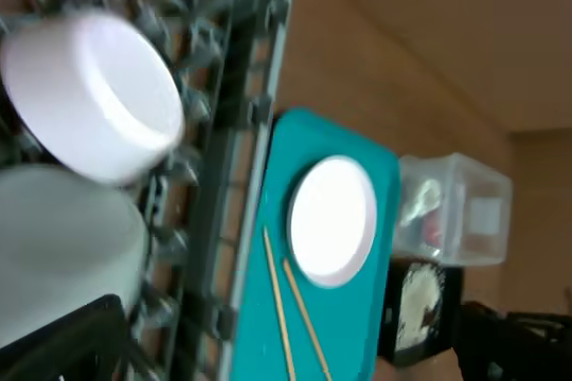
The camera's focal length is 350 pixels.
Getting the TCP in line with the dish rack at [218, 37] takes 7.7 centimetres left and 5.9 centimetres up.
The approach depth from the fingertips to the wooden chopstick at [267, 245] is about 29.1 centimetres.
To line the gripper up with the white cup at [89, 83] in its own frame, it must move 4.2 centimetres up.
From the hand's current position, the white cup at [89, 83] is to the left.
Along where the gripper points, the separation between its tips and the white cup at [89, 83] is 13.2 centimetres.
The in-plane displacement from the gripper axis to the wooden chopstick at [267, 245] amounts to 3.0 centimetres left and 18.1 centimetres down.
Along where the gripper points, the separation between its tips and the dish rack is 32.6 centimetres.
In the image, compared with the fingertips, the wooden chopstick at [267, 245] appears higher.
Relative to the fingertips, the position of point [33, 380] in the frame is lower.
